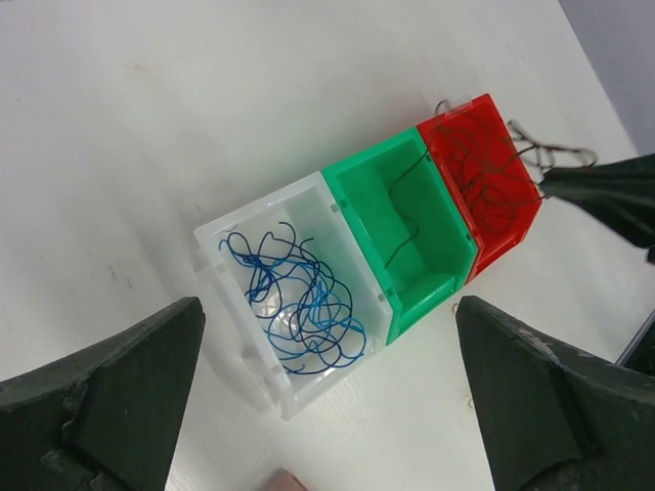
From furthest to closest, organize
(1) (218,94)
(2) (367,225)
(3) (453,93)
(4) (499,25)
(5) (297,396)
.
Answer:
(4) (499,25), (3) (453,93), (2) (367,225), (1) (218,94), (5) (297,396)

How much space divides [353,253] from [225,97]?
20.5 centimetres

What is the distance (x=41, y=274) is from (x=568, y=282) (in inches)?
24.66

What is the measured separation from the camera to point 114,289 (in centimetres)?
37.3

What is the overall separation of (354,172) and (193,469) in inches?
11.66

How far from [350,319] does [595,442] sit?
0.358 m

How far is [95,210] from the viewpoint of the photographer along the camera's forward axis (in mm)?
376

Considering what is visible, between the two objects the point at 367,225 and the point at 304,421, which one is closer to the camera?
the point at 304,421

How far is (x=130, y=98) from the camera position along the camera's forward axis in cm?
40.3

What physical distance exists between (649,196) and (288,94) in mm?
345

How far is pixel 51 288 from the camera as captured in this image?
35.4 centimetres

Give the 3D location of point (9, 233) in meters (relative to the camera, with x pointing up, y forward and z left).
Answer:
(0.009, 0.348, 0.249)

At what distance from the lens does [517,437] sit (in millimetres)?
100

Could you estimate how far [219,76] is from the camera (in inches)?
17.44

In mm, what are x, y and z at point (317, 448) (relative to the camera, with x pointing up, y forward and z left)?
(-196, 425, 9)

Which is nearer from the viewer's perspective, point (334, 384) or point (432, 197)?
point (334, 384)

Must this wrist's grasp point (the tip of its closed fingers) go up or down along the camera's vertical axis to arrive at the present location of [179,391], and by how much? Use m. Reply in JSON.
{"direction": "down", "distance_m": 0.022}

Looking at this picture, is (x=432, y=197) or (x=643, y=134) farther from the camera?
(x=643, y=134)

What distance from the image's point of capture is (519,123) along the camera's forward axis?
2.041ft

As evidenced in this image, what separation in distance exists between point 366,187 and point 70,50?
307 millimetres

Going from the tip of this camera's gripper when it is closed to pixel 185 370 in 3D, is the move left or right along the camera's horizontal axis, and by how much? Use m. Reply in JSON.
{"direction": "left", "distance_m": 0.042}

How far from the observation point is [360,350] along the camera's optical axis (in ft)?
1.344

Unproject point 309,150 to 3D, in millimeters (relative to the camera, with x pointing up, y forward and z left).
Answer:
(101, 473, 19)

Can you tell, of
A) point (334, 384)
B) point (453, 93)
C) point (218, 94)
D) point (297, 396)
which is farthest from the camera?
point (453, 93)

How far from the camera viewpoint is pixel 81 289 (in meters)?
0.363

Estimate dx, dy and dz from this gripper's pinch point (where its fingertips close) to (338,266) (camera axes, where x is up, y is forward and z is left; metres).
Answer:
(-0.001, 0.265, -0.010)

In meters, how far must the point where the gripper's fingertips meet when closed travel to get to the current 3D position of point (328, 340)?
0.280
